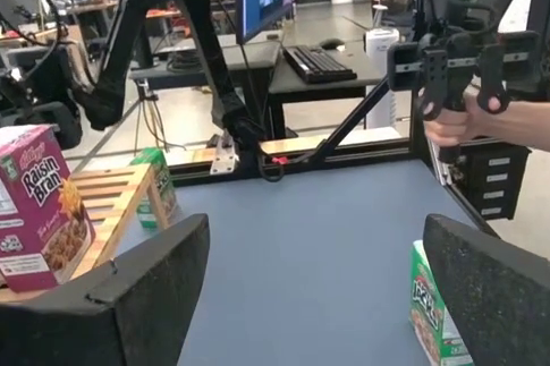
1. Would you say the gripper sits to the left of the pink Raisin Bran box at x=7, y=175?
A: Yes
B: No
B
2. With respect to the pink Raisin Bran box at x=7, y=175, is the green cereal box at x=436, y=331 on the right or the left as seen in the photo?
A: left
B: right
B
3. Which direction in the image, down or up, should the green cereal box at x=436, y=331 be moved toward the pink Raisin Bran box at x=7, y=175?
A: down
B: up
B
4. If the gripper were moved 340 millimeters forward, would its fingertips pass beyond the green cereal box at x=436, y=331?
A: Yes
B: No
A
